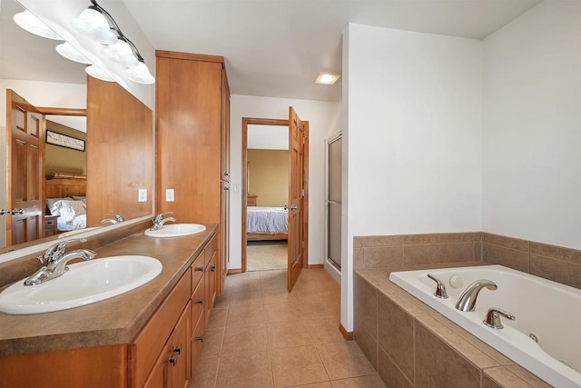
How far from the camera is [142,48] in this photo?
5.92ft

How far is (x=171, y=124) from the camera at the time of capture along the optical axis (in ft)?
6.86

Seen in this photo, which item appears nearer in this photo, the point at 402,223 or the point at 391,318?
the point at 391,318

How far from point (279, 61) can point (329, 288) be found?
2.48 m

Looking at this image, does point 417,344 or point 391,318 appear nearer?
point 417,344

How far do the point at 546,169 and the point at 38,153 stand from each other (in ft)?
8.96

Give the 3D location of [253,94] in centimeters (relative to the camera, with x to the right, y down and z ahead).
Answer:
(-49, -132, 302)

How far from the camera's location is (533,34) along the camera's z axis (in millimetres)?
1547

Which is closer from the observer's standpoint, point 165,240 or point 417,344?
point 417,344

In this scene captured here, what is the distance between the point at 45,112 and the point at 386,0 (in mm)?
1951

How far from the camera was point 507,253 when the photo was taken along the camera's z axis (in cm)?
171

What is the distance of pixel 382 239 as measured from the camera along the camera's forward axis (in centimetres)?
176

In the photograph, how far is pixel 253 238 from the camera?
14.5ft

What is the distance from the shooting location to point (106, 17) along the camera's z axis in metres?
1.26

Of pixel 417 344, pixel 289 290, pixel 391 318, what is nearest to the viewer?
pixel 417 344

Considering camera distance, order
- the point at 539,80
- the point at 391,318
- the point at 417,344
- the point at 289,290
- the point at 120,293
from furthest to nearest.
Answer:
1. the point at 289,290
2. the point at 539,80
3. the point at 391,318
4. the point at 417,344
5. the point at 120,293

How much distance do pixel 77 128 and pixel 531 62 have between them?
2767 millimetres

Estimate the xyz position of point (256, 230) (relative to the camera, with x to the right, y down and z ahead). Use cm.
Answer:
(-66, 71, 443)

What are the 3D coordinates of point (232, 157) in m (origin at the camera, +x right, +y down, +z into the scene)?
(-0.77, -0.49, 3.04)

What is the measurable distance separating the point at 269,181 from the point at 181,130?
470 cm

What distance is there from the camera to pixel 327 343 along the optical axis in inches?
66.7

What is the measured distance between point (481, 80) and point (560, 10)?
21.0 inches

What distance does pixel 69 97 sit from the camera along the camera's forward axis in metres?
1.04
